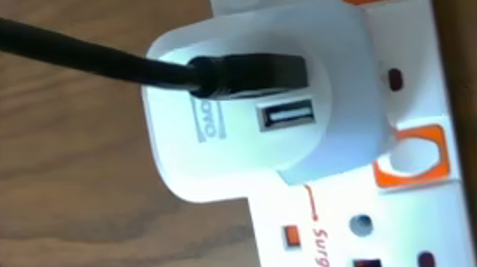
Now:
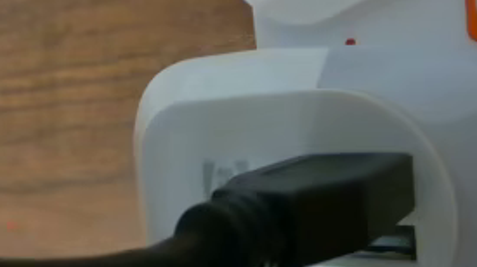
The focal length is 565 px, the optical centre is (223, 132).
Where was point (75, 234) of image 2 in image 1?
[88, 196]
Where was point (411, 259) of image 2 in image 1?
[312, 119]
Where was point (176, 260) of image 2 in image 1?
[188, 71]
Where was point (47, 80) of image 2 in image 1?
[59, 79]
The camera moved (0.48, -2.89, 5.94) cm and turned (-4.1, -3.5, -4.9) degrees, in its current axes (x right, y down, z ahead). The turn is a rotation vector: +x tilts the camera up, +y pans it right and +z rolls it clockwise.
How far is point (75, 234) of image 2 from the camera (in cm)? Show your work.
In image 1: (88, 196)
Lens distortion: small
Corrected for the turn = (88, 196) rotated by (4.1, 3.5, 4.9) degrees = (121, 145)
Disparity in y = 145 - 234 = -89 px
Pixels from centre = 145 - 132 = 13 px
Depth = (focal length * move down - pixels from centre * move ahead) / disparity = (565 * (-2.89) - 13 * 5.94) / (-89) = (-1632.85 - 77.22) / (-89) = -1710.07 / (-89) = 19.2 cm
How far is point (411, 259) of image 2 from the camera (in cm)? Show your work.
In image 1: (312, 119)
Lens distortion: small
Corrected for the turn = (312, 119) rotated by (4.1, 3.5, 4.9) degrees = (351, 87)
Disparity in y = 87 - 259 = -172 px
Pixels from centre = 87 - 132 = -45 px
Depth = (focal length * move down - pixels from centre * move ahead) / disparity = (565 * (-2.89) - (-45) * 5.94) / (-172) = (-1632.85 - (-267.3)) / (-172) = -1365.55 / (-172) = 7.9 cm
